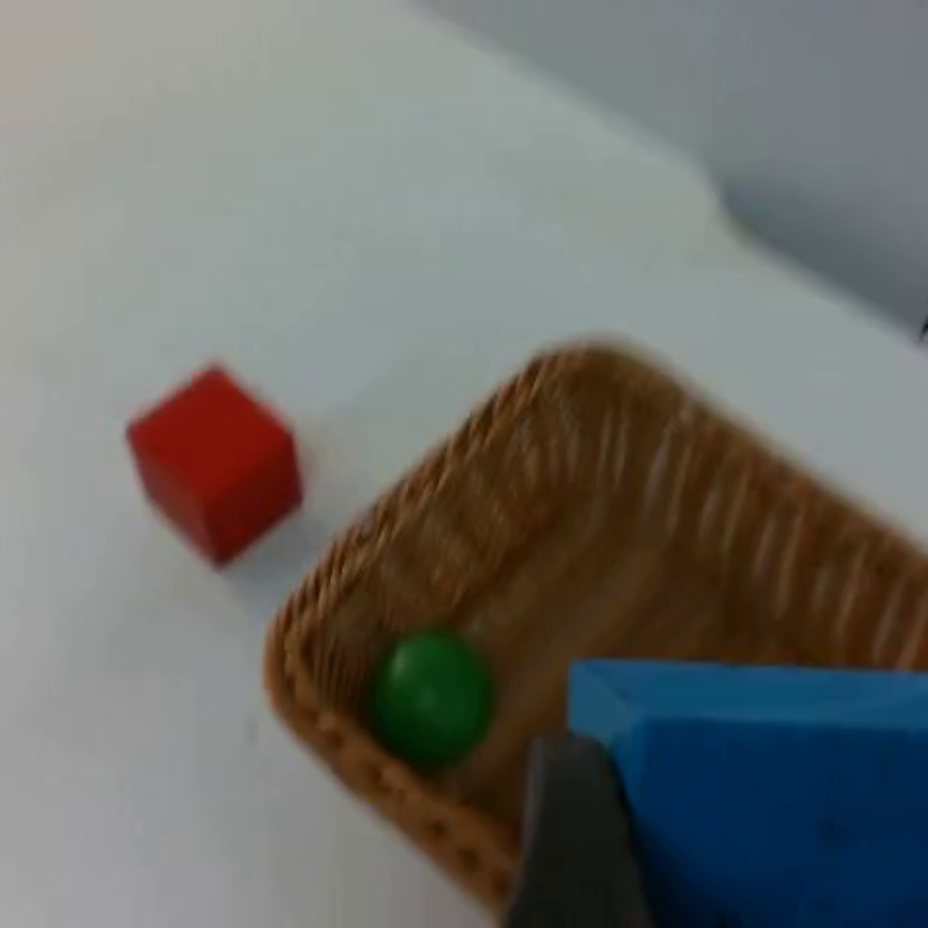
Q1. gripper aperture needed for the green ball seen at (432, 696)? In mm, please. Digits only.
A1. 42

